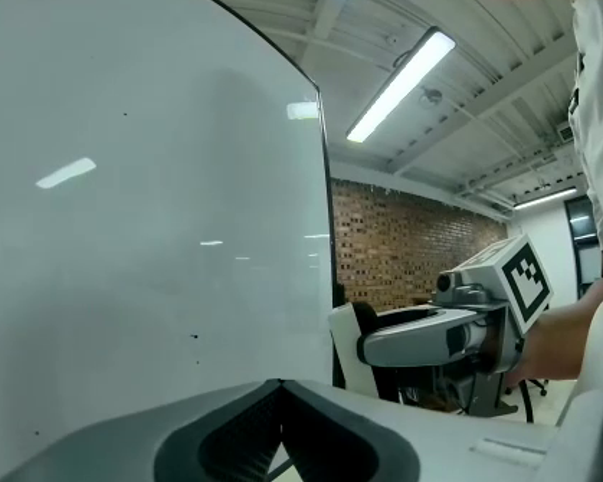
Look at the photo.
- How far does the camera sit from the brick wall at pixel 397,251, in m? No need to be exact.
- 2.68 m
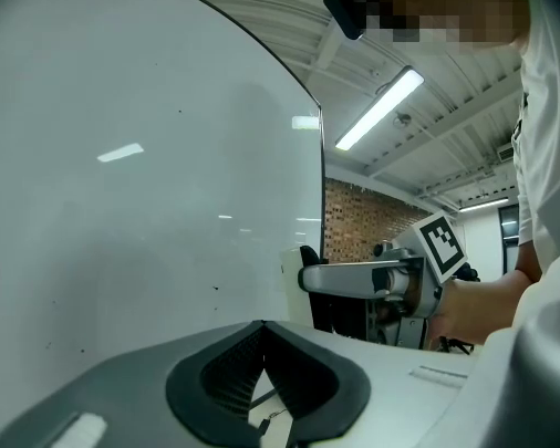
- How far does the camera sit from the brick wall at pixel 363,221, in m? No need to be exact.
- 2.61 m
